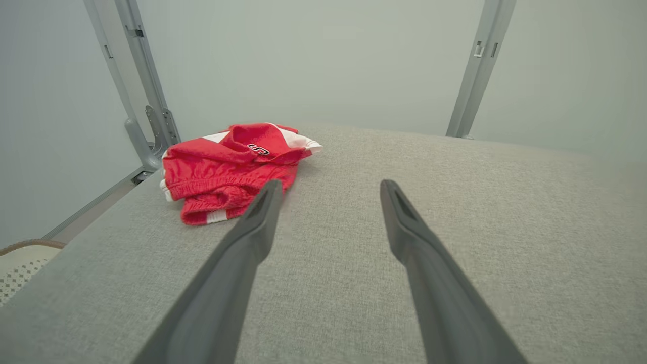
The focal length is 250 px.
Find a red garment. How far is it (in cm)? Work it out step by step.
Pixel: (221, 166)
Opposite edges: (165, 193), (319, 144)
Span in pixels = √((319 - 165)² + (193 - 144)²) = 162 px
Real span ≈ 17.0 cm
Depth = focal length · real span / span in pixels = 250 · 17.0 / 162 = 26.2 cm
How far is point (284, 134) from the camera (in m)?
0.31
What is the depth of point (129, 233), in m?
0.23
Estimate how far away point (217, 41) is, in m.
0.65
